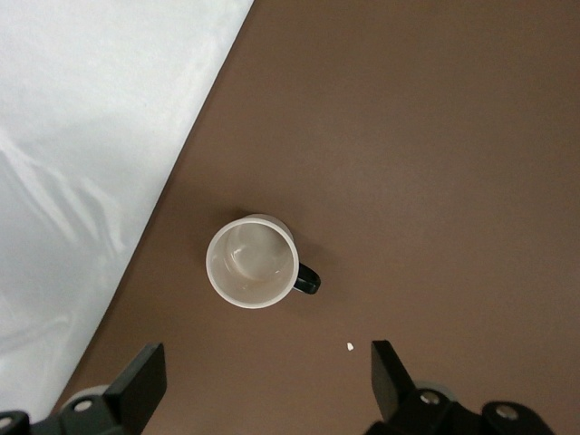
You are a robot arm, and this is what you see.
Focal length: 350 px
Prompt: Up or down, in the image from the gripper's camera, to point the fingers at the cloth near (81, 163)?
Response: up

Prompt: How far are the fingers' ends from the small white crumb near (351, 345)? No need to be exact.
Response: around 32 cm

Prompt: sideways move needed to align with the cloth near (81, 163)? No need to be exact.
Response: left: 25 cm

Prompt: Is the fingertip distance to the white mug near (251, 261) shorter than 40 cm?
Response: yes

Prompt: What advance is still needed to bring the fingertips level with the cloth near (81, 163)? No need to be exact.
Response: around 28 cm

